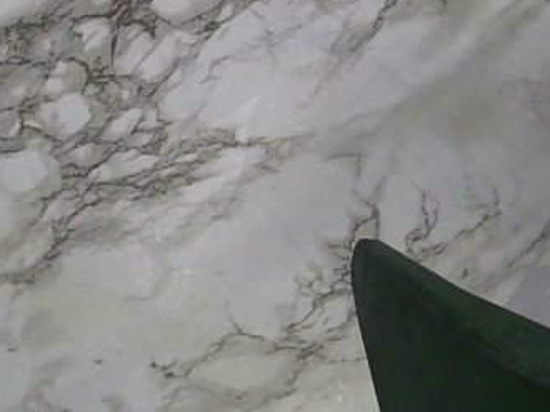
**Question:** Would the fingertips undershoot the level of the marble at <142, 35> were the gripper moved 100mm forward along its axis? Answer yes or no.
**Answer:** yes

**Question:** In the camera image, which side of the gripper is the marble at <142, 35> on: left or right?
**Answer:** left

